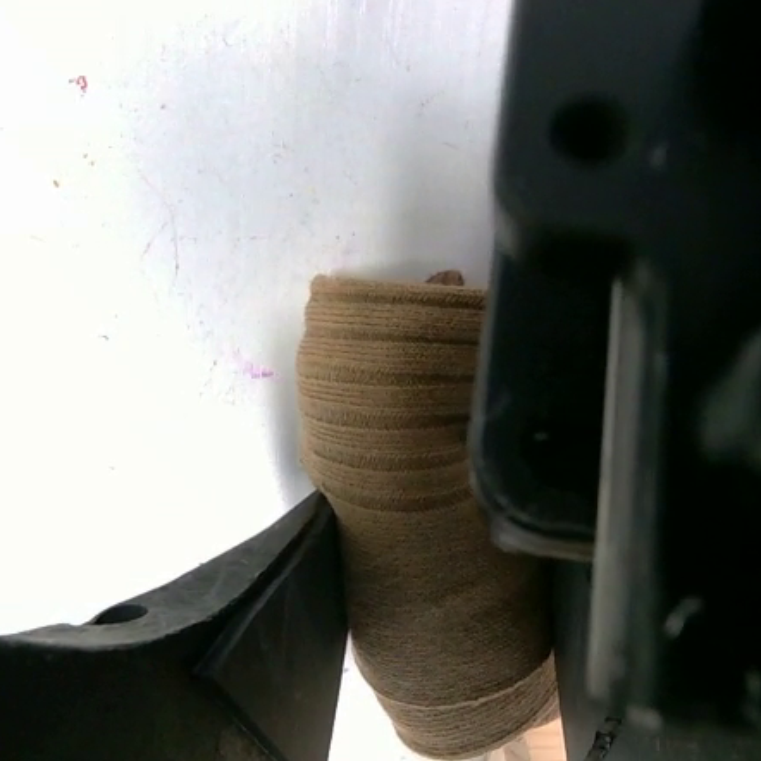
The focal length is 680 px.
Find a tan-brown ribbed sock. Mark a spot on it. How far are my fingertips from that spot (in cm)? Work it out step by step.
Where the fingertips would meet: pixel (449, 487), depth ≈ 14.9 cm
Tan-brown ribbed sock: pixel (450, 617), depth ≈ 11.8 cm
Ahead = object depth − fingertip depth = 11.8 − 14.9 = -3.1 cm
Right of the fingertips ≈ 0.1 cm
Down from the fingertips ≈ 1.9 cm
Total distance = √(ahead² + right² + down²) = √((-3.1)² + 0.1² + 1.9²) = 3.6 cm
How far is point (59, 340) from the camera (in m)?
0.128
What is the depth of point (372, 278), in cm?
13.2
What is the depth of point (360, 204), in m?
0.125
